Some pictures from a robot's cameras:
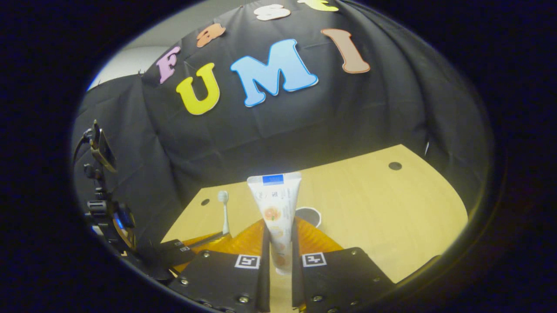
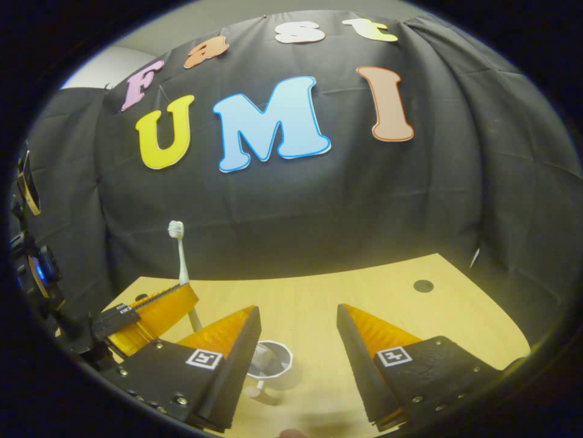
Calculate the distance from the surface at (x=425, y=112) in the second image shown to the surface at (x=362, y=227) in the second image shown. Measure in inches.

19.6

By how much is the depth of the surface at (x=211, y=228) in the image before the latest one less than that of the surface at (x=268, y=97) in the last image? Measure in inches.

4.2

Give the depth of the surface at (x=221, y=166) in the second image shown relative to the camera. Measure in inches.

23.0

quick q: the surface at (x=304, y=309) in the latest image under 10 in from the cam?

Nope.

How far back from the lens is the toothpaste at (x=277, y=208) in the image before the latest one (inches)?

4.6

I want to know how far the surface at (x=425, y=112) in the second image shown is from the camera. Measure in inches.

16.8

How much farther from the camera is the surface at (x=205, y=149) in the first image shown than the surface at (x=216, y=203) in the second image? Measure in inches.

5.5

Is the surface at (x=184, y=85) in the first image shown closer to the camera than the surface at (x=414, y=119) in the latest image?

Nope.

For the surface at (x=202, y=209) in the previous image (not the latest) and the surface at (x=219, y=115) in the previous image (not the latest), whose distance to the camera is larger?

surface at (x=219, y=115) in the previous image (not the latest)

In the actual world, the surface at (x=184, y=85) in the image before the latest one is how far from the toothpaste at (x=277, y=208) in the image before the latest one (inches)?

36.6

